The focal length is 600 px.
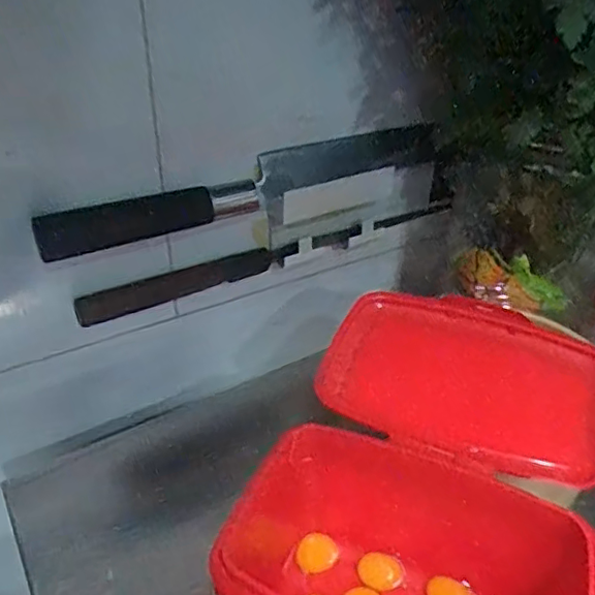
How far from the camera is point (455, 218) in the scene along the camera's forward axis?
1.745ft

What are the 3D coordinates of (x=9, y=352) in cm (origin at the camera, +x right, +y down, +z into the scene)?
(-18.7, 3.6, 38.9)

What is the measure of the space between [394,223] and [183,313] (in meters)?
0.19

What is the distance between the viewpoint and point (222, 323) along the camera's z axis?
0.48 metres

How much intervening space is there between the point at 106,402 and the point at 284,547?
191 millimetres

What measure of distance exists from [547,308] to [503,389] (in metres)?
0.12

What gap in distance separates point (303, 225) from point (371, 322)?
98mm

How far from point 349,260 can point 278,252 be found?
3.03 inches

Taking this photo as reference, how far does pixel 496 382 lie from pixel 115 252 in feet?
0.82

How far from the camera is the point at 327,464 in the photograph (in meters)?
0.33

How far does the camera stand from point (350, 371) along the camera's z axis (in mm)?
363

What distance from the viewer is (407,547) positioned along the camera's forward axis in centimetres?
34.0

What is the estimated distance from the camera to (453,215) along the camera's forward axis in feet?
1.73

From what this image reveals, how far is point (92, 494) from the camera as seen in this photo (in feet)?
1.56

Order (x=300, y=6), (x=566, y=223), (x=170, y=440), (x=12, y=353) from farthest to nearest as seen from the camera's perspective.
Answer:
(x=170, y=440), (x=566, y=223), (x=12, y=353), (x=300, y=6)

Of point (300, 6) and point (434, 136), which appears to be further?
point (434, 136)

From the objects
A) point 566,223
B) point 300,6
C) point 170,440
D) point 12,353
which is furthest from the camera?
point 170,440

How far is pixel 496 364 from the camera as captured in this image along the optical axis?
362mm

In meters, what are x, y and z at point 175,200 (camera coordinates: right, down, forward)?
(-0.078, -0.061, 0.378)

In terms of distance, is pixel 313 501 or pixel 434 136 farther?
pixel 434 136

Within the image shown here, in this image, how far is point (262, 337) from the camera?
51.0 cm

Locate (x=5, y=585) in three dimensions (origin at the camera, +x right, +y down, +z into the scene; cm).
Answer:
(-23.9, 23.5, 48.8)

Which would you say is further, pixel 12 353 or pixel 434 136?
pixel 434 136
